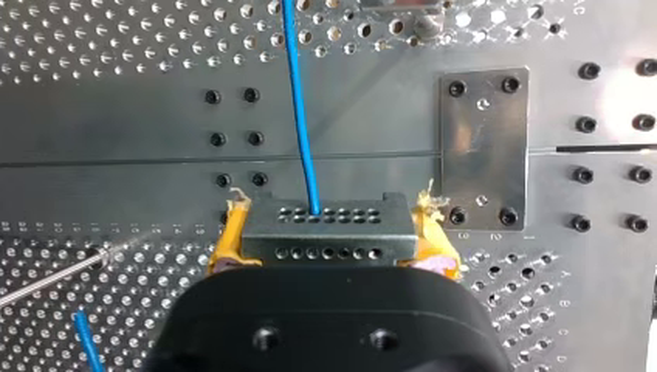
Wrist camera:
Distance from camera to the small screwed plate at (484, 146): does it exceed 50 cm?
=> no
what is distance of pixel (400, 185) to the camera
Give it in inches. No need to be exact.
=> 12 in, roughly.
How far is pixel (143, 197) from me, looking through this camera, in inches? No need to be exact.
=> It's about 15 in away.
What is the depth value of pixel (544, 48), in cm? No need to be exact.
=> 28 cm from the camera.
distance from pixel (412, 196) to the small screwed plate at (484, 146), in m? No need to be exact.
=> The distance is about 0.06 m.
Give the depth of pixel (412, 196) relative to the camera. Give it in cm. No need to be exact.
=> It's about 31 cm away.
